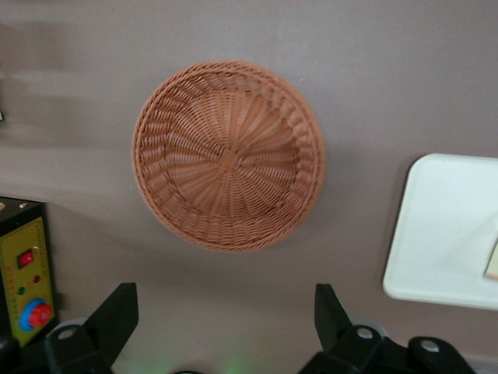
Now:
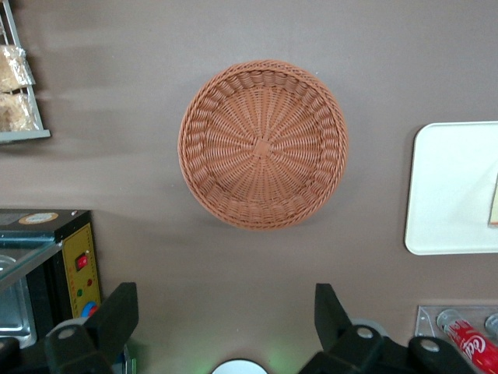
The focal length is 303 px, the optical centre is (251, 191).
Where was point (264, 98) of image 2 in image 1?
[235, 104]
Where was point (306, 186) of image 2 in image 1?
[275, 208]
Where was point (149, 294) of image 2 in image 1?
[103, 296]
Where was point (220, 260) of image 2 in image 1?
[178, 272]
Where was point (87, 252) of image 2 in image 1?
[35, 247]
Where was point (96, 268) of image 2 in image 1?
[49, 263]
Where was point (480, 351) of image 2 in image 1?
out of view
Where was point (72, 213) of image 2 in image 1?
[21, 206]
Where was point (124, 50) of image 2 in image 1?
[84, 31]
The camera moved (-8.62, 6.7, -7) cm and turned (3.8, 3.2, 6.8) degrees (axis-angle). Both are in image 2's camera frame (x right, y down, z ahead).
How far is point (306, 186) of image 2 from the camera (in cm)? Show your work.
In image 1: (275, 208)
Lens distortion: small
Without the rotation = (275, 208) rotated by (-3.8, -3.2, -6.8) degrees = (261, 226)
Parallax in x = 261 − 306 = -45 px
Pixels from centre = 261 − 251 = 10 px
Depth = (focal length × move right − pixels from centre × move ahead) / parallax = (303 × (-8.62) − 10 × (-7)) / (-45) = (-2611.86 − (-70)) / (-45) = -2541.86 / (-45) = 56.5 cm
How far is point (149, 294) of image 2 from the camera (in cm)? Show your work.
In image 1: (103, 296)
Lens distortion: small
Without the rotation = (103, 296) rotated by (-3.8, -3.2, -6.8) degrees = (93, 342)
Parallax in x = 93 − 149 = -56 px
Pixels from centre = 93 − 251 = -158 px
Depth = (focal length × move right − pixels from centre × move ahead) / parallax = (303 × (-8.62) − (-158) × (-7)) / (-56) = (-2611.86 − 1106) / (-56) = -3717.86 / (-56) = 66.4 cm
